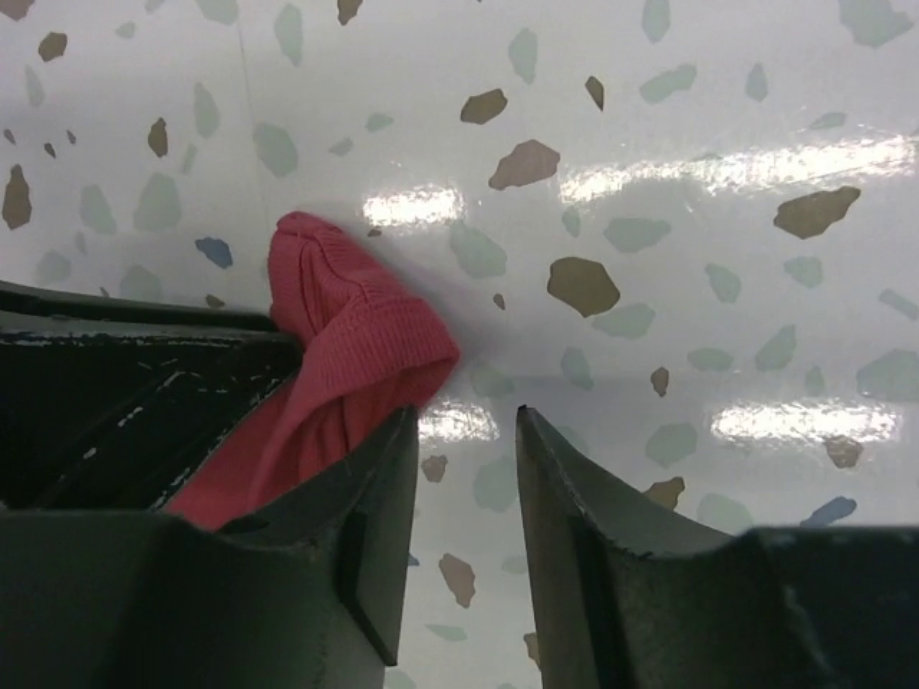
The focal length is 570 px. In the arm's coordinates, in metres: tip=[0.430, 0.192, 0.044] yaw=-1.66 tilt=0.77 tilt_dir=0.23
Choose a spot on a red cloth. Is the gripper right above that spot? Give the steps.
Red cloth: at (381, 352)
Spot straight below the gripper: (496, 394)
Gap right in the picture ≈ -0.021 m
Gap up in the picture ≈ 0.018 m
Picture right, in the arm's axes = (cos(yaw), sin(yaw)) = (cos(-1.66), sin(-1.66)) = (-0.089, -0.996)
Picture up, in the arm's axes = (-sin(yaw), cos(yaw)) = (0.996, -0.089)
Move = gap right * picture right + gap up * picture up = -0.021 * (-0.089, -0.996) + 0.018 * (0.996, -0.089) = (0.020, 0.019) m
Goal = tip + move = (0.430, 0.192) + (0.020, 0.019) = (0.450, 0.211) m
Distance to move = sqrt(0.020^2 + 0.019^2) = 0.028 m
Lined up (within 0.02 m)? 0.028 >= 0.02, so no
